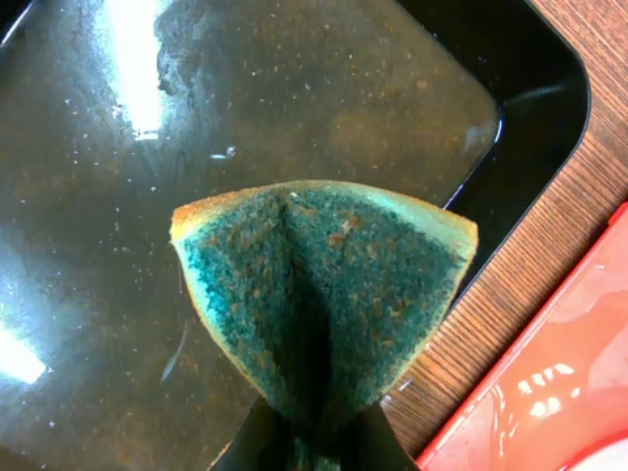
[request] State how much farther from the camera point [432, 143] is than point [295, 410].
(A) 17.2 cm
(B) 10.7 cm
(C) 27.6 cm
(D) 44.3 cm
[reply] (B)
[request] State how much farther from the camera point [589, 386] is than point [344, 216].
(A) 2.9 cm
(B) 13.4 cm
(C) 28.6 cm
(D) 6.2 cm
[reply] (B)
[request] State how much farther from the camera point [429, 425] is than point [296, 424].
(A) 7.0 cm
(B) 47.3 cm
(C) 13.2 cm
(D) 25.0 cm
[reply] (C)
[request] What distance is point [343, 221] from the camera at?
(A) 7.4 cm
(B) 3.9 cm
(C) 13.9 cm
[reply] (A)
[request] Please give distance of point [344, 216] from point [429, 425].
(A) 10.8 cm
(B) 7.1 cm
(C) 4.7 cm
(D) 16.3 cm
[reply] (D)
